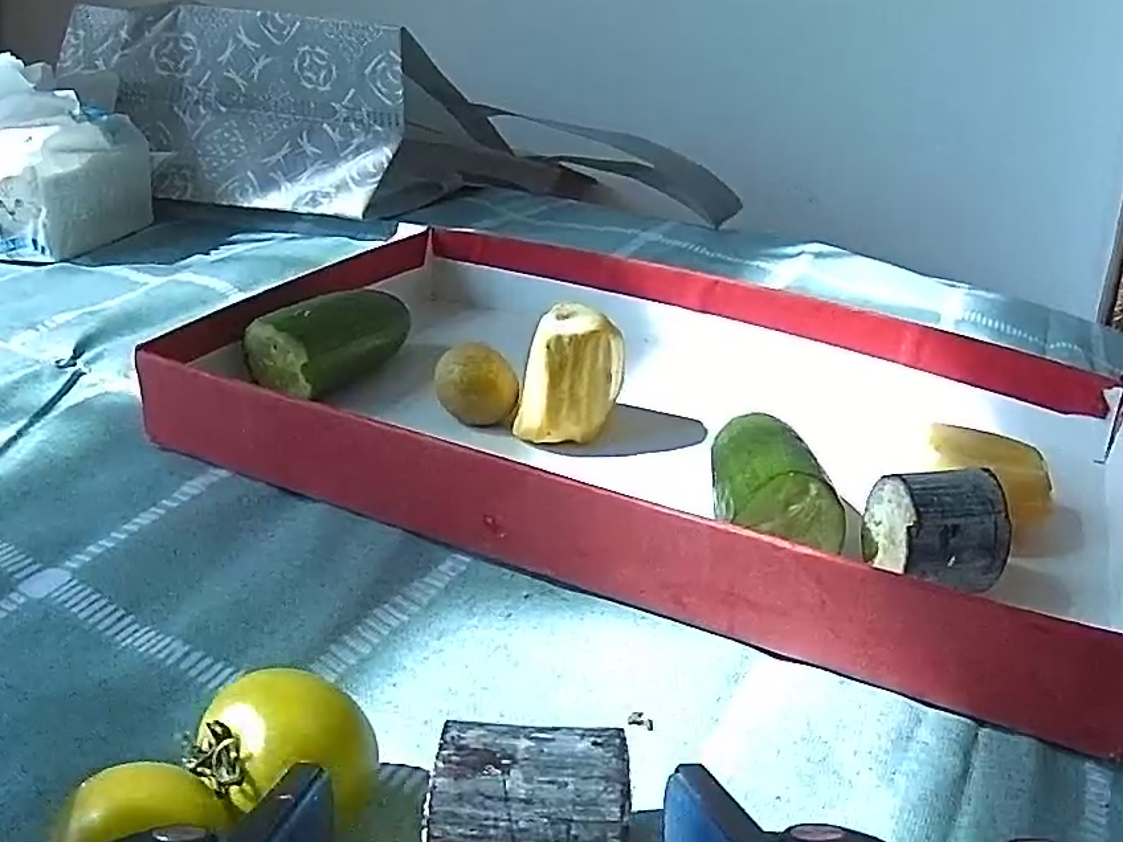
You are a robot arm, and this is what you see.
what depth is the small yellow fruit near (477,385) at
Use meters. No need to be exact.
The depth is 0.32 m.
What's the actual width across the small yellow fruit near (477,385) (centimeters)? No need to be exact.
About 3 cm across.
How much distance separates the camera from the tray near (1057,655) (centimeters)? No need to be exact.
20 cm from the camera.
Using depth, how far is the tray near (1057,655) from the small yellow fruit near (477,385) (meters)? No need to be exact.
It's about 0.20 m.
